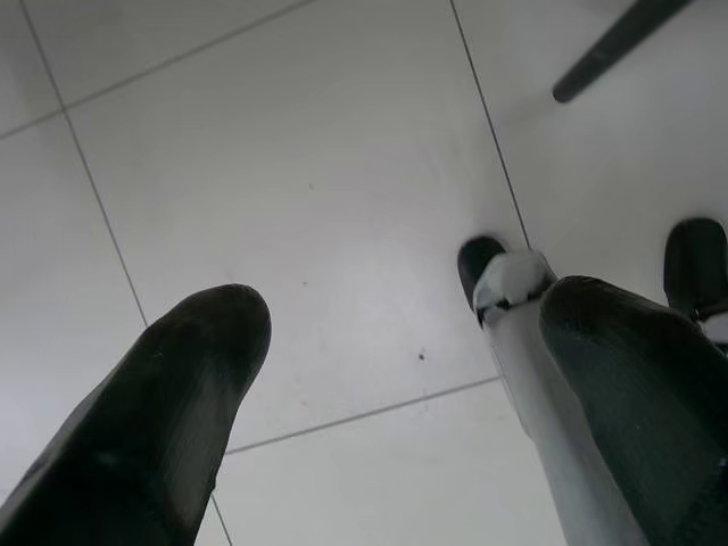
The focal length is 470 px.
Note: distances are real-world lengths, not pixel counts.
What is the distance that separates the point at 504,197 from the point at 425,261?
0.441 ft

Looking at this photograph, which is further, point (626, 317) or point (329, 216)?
point (329, 216)

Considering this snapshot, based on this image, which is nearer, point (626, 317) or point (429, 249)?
point (626, 317)

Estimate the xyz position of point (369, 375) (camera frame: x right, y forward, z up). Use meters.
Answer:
(0.000, 0.675, -0.149)

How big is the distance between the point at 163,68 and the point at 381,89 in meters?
0.32

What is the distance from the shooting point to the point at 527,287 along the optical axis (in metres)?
0.31

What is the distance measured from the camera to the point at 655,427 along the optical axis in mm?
68

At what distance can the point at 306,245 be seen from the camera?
649 millimetres

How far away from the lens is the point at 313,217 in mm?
643

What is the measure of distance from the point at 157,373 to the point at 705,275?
71.7 centimetres

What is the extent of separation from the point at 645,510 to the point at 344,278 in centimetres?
58.6

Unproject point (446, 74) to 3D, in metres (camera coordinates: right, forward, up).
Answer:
(0.100, 0.599, 0.258)

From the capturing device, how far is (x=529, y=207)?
2.065 ft

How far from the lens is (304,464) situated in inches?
27.74

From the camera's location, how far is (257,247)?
65.4cm

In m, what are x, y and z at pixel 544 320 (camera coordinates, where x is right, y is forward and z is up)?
(0.038, 0.100, -0.010)

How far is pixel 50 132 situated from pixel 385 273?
1.751 feet

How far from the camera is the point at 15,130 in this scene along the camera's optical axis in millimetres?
683

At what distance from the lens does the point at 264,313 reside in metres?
0.10

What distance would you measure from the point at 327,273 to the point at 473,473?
0.36m
